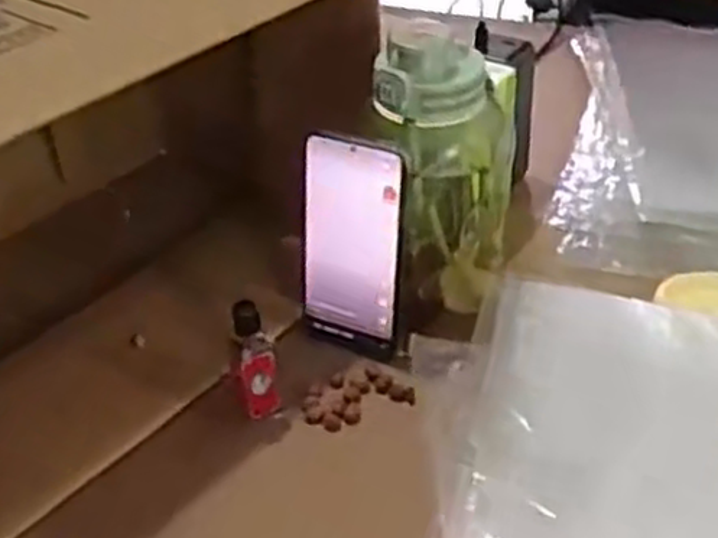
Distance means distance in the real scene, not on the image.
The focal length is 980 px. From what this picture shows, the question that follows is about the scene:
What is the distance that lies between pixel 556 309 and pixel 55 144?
43.1 cm

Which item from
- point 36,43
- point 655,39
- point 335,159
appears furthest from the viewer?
point 655,39

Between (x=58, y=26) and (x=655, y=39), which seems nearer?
(x=58, y=26)

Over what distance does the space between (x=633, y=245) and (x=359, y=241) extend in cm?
25.0

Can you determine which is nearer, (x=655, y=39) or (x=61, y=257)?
(x=61, y=257)

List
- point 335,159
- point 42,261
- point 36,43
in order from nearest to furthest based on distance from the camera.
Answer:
1. point 36,43
2. point 335,159
3. point 42,261

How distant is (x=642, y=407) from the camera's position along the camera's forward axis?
22.98 inches

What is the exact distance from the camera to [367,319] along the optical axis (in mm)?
677

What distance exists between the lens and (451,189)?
2.273ft

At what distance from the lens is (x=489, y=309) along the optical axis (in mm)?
641

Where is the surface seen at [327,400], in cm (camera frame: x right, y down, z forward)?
(-2.2, 8.8, 65.8)

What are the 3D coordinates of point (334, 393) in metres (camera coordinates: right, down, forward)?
(-0.017, 0.084, 0.665)

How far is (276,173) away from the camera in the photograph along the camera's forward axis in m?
0.80

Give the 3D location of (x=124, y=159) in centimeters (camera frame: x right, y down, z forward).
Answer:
(-20.9, -9.8, 86.9)

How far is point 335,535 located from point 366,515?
0.03m

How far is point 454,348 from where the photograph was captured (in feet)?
1.88

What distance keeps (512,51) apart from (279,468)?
0.39 metres

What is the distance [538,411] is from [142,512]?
25.5cm

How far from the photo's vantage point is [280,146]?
793mm

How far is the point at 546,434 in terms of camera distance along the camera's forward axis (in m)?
0.56

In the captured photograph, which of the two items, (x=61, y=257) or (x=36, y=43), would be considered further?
(x=61, y=257)

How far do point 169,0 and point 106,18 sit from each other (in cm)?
6.4

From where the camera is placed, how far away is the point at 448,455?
54.0cm
